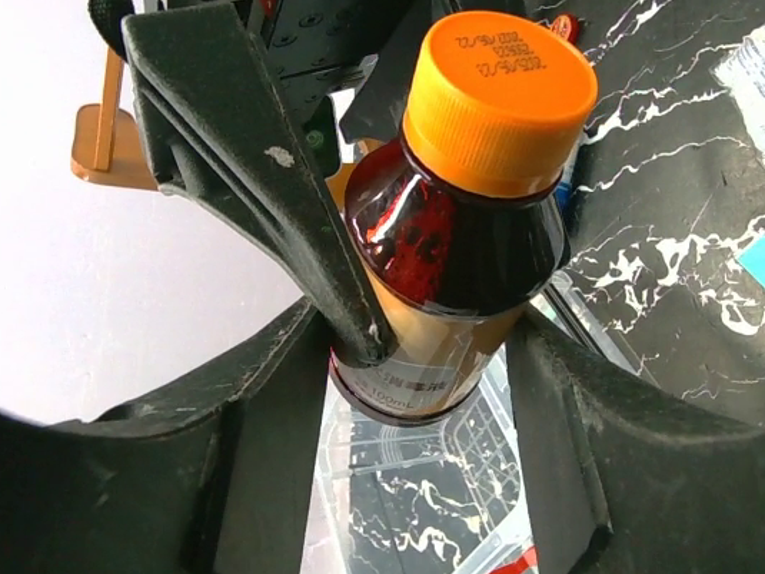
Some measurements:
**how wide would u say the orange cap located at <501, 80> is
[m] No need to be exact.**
about 0.03 m

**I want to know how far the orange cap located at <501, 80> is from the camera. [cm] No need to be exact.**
about 8 cm

